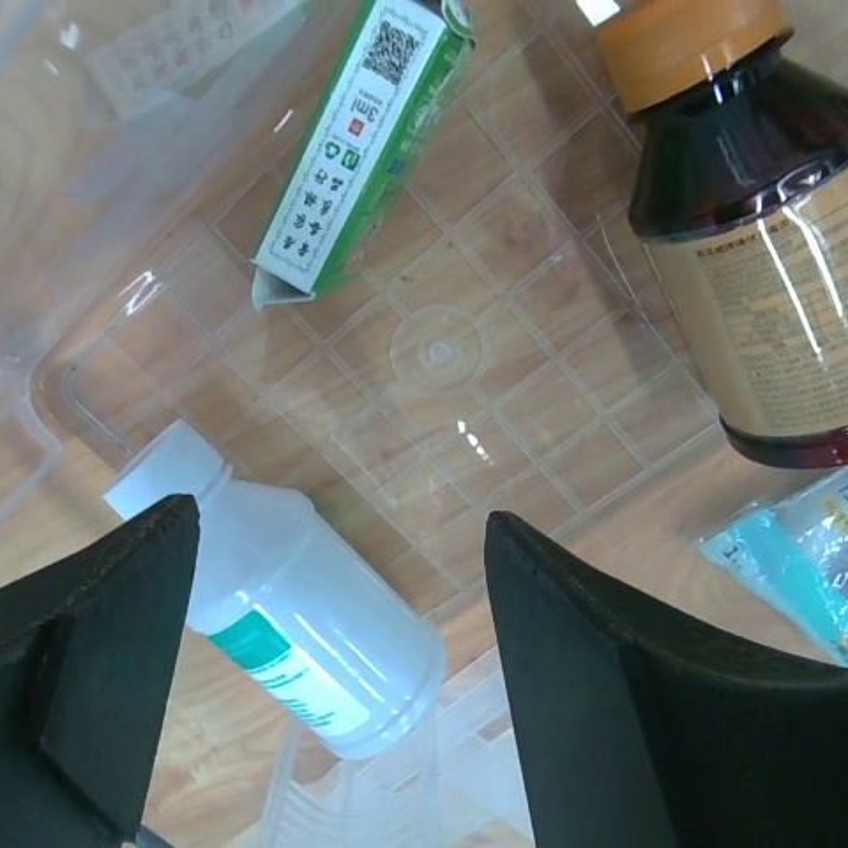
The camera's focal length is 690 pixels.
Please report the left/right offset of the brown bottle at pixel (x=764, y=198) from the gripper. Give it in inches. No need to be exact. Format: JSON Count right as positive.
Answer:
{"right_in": 3}
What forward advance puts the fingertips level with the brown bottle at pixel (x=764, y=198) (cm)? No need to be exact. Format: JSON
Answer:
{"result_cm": 3}
